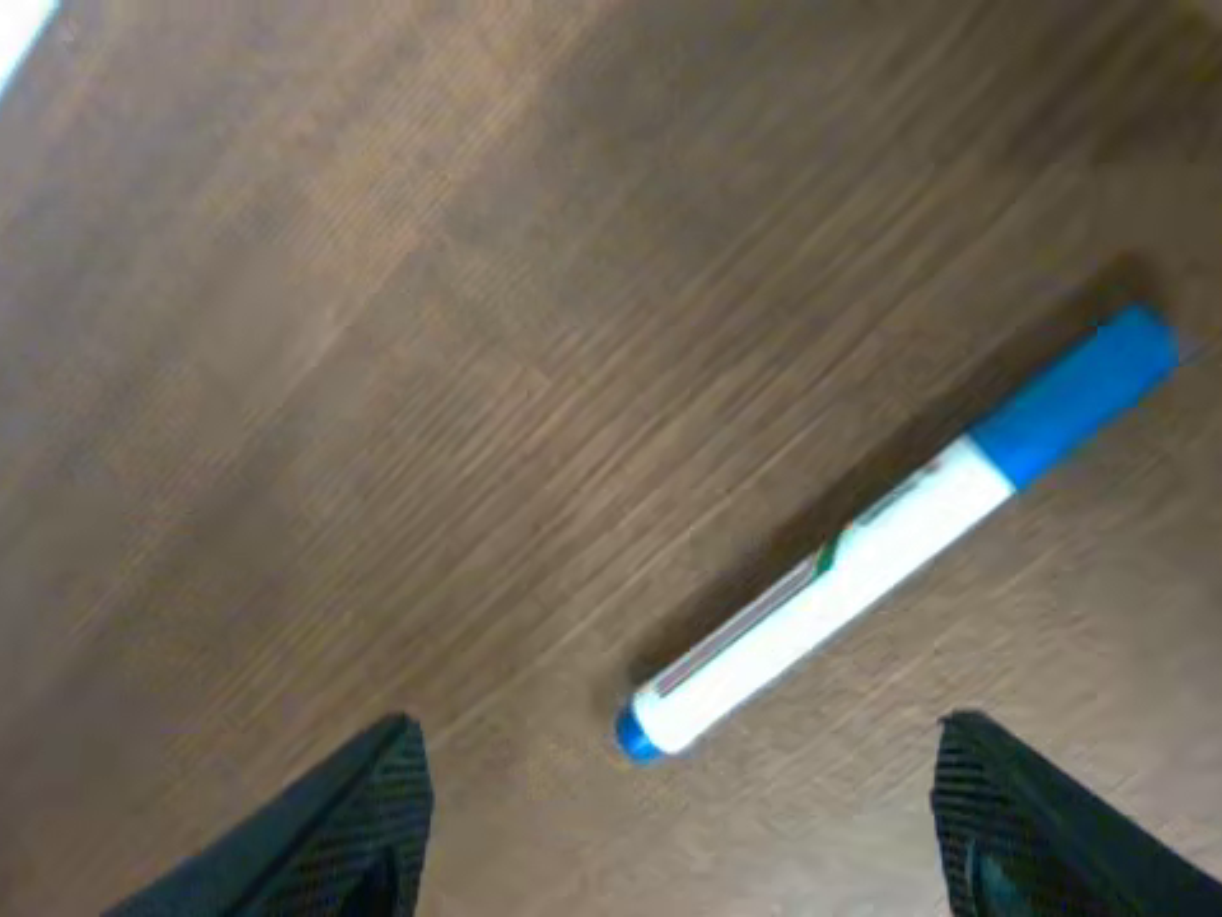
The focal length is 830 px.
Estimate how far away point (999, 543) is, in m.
0.17
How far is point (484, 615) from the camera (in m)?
0.21
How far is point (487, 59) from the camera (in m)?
0.21
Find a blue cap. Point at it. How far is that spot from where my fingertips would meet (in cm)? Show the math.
Where the fingertips would meet: pixel (683, 753), depth ≈ 9.5 cm
Blue cap: pixel (1111, 370), depth ≈ 15.4 cm
Ahead = object depth − fingertip depth = 15.4 − 9.5 = 5.9 cm
Right of the fingertips ≈ 8.0 cm
Down from the fingertips ≈ -5.1 cm
Distance = √(ahead² + right² + down²) = √(5.9² + 8.0² + (-5.1)²) = 11.2 cm
